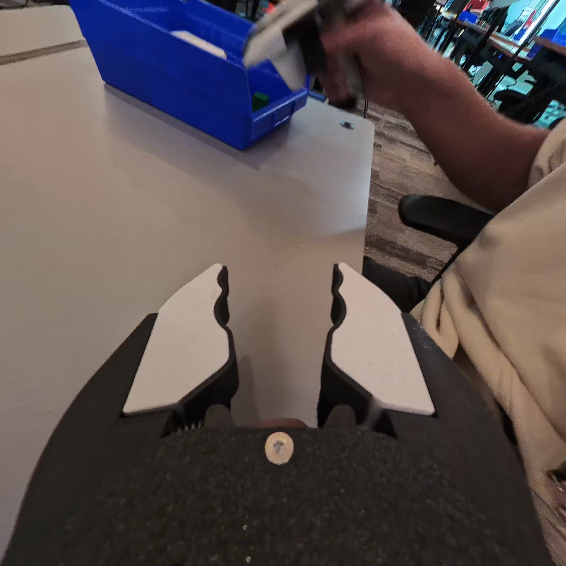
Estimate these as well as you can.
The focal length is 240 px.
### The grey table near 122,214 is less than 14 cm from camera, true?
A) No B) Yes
A

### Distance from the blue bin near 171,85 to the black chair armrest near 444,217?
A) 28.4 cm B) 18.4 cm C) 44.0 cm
C

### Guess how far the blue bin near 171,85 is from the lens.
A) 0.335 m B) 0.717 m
A

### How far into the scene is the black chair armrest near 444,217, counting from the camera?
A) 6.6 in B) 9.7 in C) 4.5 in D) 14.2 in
D

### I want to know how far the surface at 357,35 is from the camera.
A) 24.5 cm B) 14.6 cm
A

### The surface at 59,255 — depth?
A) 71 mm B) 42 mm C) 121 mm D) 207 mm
D

